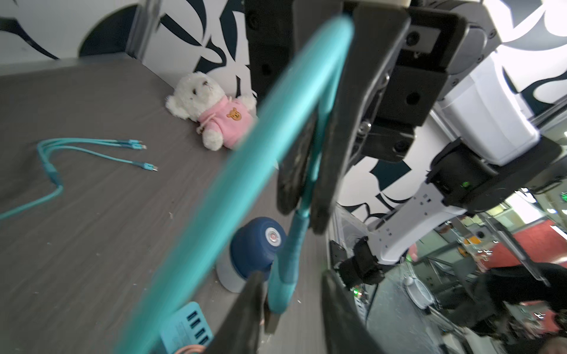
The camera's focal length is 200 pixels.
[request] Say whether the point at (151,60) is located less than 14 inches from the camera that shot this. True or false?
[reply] false
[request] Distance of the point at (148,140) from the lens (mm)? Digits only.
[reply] 415
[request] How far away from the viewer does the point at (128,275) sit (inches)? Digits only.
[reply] 10
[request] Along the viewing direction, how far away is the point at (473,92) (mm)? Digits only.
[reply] 217
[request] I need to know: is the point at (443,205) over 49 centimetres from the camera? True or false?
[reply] false
